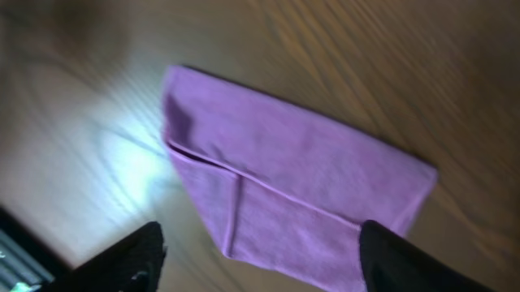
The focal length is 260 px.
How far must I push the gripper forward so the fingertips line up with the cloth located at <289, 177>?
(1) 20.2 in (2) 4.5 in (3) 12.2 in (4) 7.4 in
4
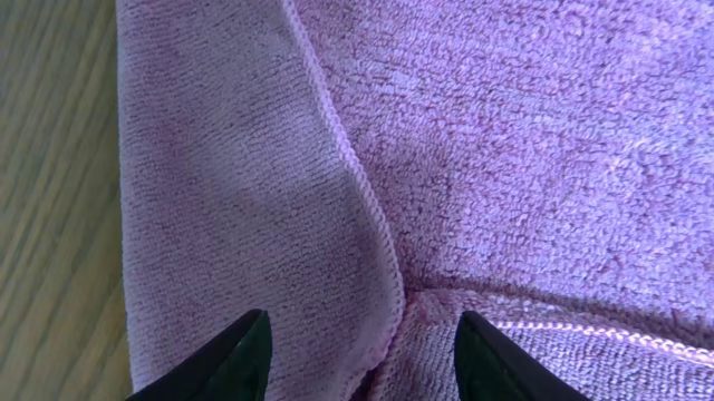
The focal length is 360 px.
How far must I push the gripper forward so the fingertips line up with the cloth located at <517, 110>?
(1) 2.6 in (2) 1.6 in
2
